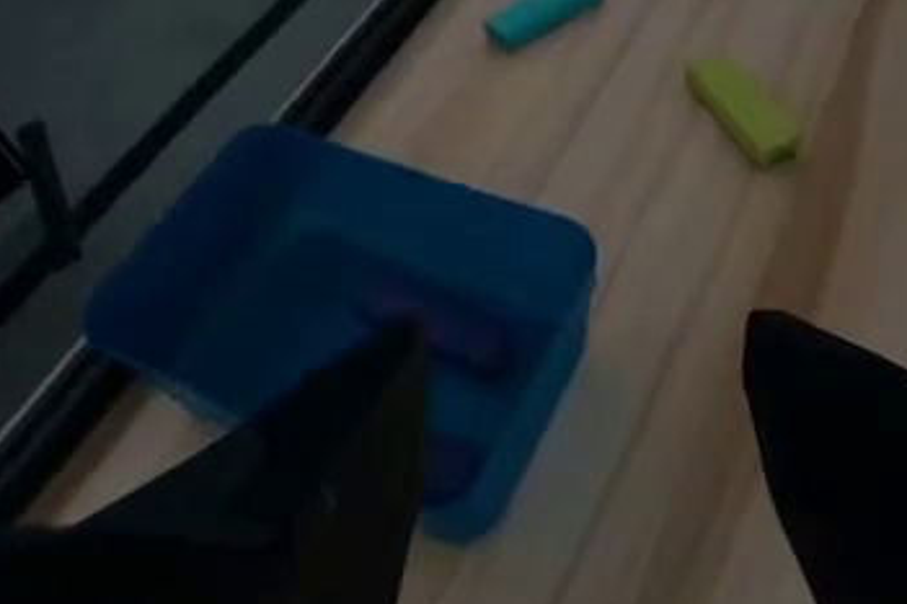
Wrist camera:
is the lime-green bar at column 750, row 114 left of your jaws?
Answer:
no
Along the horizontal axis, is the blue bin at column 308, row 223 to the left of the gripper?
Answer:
yes
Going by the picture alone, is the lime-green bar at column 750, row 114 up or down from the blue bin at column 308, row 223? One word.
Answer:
up
